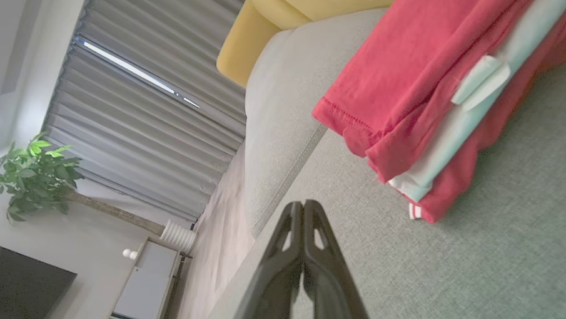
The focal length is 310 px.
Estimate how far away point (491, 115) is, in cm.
15.3
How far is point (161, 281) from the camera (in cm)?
267.8
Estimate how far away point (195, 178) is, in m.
3.923
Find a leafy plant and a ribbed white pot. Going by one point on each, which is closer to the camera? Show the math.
Leafy plant: pixel (37, 175), depth: about 279.4 cm
Ribbed white pot: pixel (178, 237), depth: about 334.8 cm
Compare the depths: 279.4 < 334.8
Closer to the camera: leafy plant
